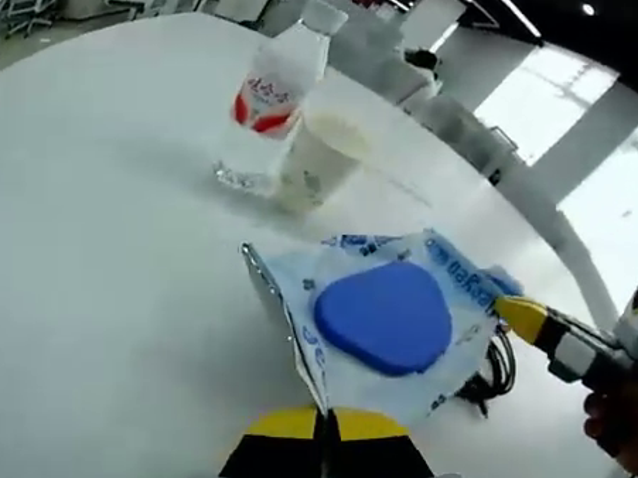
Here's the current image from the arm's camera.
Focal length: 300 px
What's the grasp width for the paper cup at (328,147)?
approximately 2.2 inches
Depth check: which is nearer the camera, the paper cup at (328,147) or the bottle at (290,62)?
the bottle
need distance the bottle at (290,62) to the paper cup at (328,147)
approximately 3.0 inches
